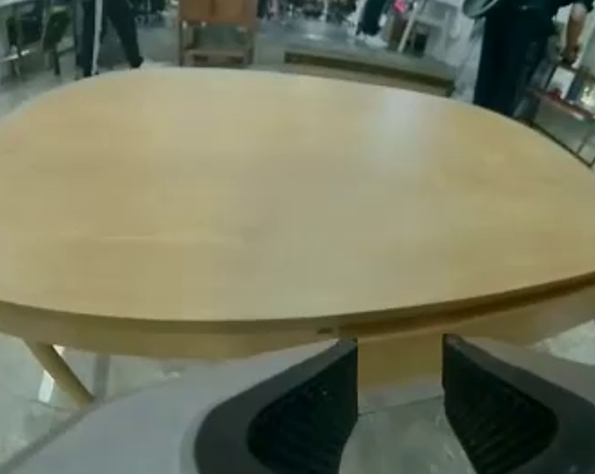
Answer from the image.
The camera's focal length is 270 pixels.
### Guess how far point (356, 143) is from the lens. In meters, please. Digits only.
0.281

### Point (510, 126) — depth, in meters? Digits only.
0.409

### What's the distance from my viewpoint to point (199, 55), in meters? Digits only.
2.120

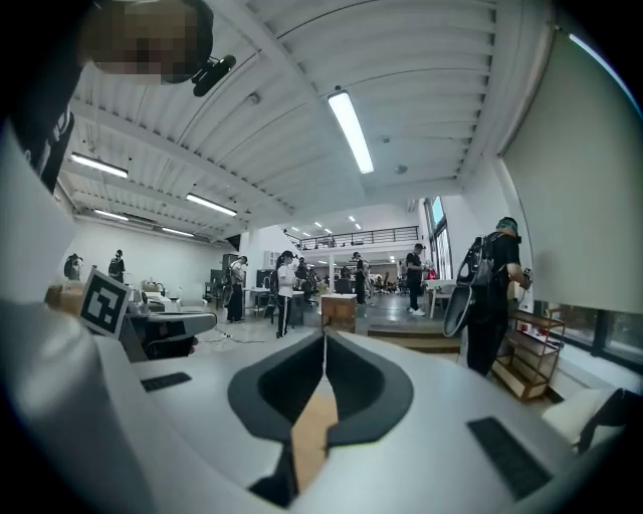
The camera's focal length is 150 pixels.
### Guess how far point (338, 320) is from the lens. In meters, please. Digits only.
2.864

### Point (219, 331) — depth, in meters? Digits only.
2.385

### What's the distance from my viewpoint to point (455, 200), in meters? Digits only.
2.408

